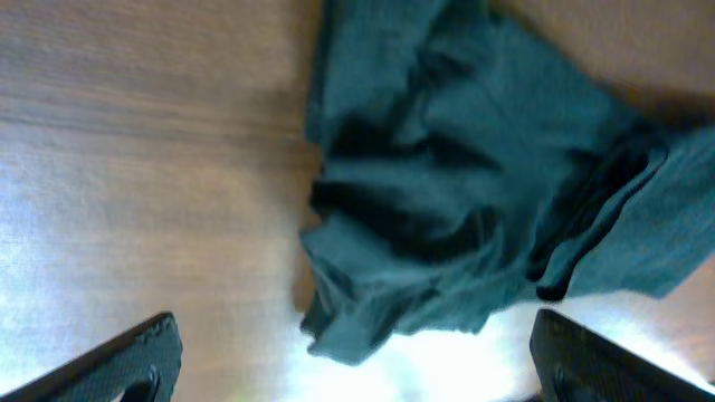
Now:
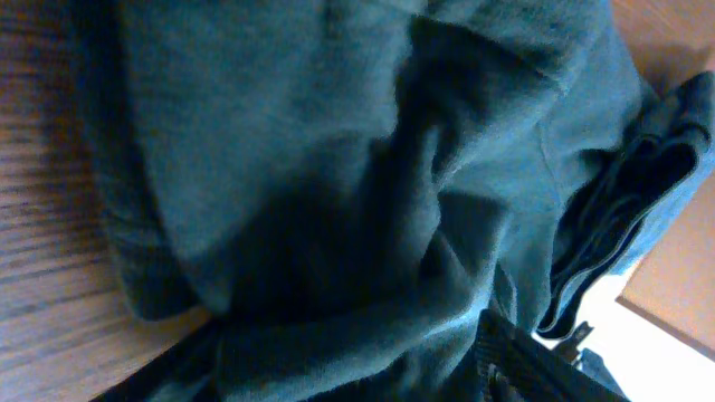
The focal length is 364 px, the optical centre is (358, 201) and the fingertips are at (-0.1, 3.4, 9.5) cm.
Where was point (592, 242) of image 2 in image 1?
[578, 220]
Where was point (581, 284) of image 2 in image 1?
[576, 254]
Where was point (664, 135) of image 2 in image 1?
[640, 147]
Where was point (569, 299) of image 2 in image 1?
[563, 266]
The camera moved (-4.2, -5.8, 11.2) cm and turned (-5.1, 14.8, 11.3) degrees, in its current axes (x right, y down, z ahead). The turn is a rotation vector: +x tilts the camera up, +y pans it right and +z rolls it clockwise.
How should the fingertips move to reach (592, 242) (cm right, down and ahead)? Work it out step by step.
Match in image 1: (578, 220)
Lens distortion: small
Corrected for the turn = (578, 220) rotated by (5.1, -14.8, -11.3) degrees = (462, 157)
Parallax in x = 462 - 592 = -130 px
Pixels from centre = 462 - 358 = 104 px
Depth = (focal length · move right - pixels from centre · move ahead) / parallax = (364 · (-4.2) - 104 · 11.2) / (-130) = (-1528.8 - 1164.8) / (-130) = -2693.6 / (-130) = 20.7 cm
Right of the camera = (x - centre x) · depth / focal length = (592 - 358) · 20.7 / 364 = 13.3 cm
Down from the camera = (y - centre y) · depth / focal length = (242 - 201) · 20.7 / 364 = 2.3 cm
Offset = (right, down, depth) - fingertips = (13.3, 2.3, 20.7) - (-0.1, 3.4, 9.5) = (13.4, -1.1, 11.2) cm
If I closed now, would that point be between the fingertips? no
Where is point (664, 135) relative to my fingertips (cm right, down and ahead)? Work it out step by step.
Match in image 1: (640, 147)
Lens distortion: small
Corrected for the turn = (640, 147) rotated by (5.1, -14.8, -11.3) degrees = (501, 84)
Parallax in x = 501 - 664 = -163 px
Pixels from centre = 501 - 358 = 143 px
Depth = (focal length · move right - pixels from centre · move ahead) / parallax = (364 · (-4.2) - 143 · 11.2) / (-163) = (-1528.8 - 1601.6) / (-163) = -3130.4 / (-163) = 19.2 cm
Right of the camera ≈ 16.3 cm
Down from the camera ≈ -3.5 cm
Offset = (right, down, depth) - fingertips = (16.3, -3.5, 19.2) - (-0.1, 3.4, 9.5) = (16.4, -6.9, 9.7) cm
If I closed now, would that point be between the fingertips? no
